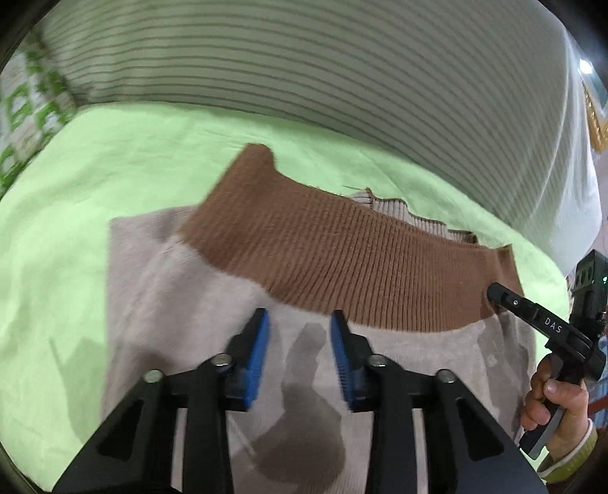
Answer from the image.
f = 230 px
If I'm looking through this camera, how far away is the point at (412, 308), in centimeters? approx. 15.5 cm
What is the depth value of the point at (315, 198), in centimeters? approx. 16.0 cm
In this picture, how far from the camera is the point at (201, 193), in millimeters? approx. 150 mm
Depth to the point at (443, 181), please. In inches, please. approx. 9.4 in
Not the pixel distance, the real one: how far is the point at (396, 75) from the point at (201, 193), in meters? approx. 0.208 m
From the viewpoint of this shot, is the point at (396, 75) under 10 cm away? no
